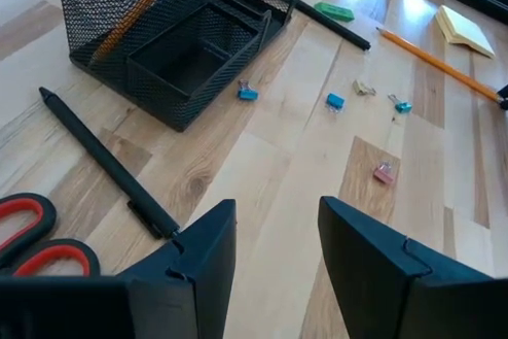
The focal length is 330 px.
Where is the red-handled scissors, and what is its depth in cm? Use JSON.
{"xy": [24, 255], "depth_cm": 16.7}
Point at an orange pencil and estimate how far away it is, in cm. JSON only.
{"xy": [480, 88], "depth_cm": 40.6}
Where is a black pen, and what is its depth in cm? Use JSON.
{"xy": [160, 225], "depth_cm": 19.5}
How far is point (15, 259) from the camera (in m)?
0.165
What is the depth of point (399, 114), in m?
0.333
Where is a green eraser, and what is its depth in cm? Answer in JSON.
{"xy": [341, 13], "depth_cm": 40.7}
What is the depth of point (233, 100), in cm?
27.8
